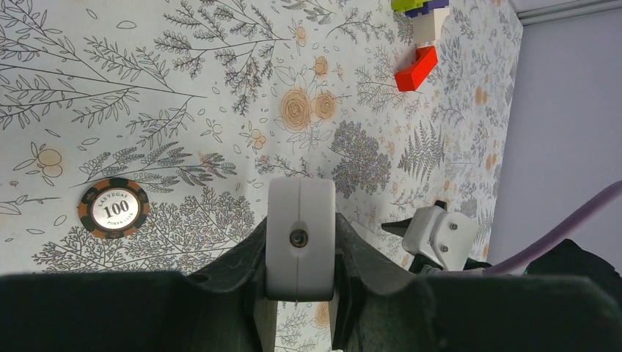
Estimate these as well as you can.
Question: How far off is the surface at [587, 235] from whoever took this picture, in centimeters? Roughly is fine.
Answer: 71 centimeters.

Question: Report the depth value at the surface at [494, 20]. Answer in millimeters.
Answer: I'd estimate 648 millimeters.

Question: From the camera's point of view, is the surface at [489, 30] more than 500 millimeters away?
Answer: Yes

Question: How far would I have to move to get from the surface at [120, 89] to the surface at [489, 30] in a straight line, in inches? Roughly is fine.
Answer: About 27 inches apart.

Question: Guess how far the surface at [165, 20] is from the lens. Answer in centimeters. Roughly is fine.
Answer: About 21 centimeters.

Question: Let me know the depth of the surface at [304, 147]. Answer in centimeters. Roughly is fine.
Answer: It's about 32 centimeters away.

